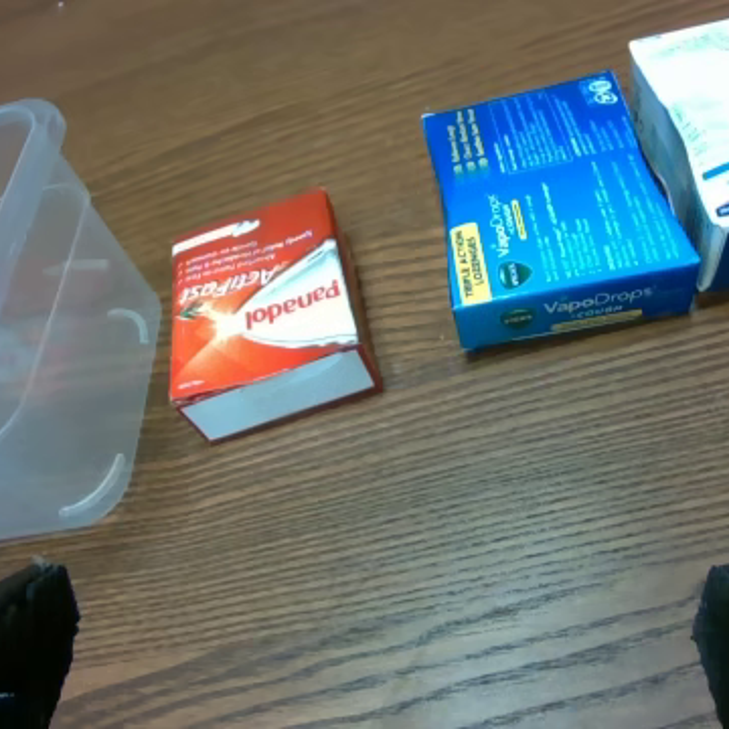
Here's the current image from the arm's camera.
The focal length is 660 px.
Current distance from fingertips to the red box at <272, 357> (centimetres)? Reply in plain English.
That's about 14.3 cm.

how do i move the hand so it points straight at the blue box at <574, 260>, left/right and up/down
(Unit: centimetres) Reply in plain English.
You'd go 6.4 cm right and 1.1 cm up.

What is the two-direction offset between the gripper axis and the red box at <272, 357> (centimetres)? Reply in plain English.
You'd move 3.7 cm left and 2.2 cm down.

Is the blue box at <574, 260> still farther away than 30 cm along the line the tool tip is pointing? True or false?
False

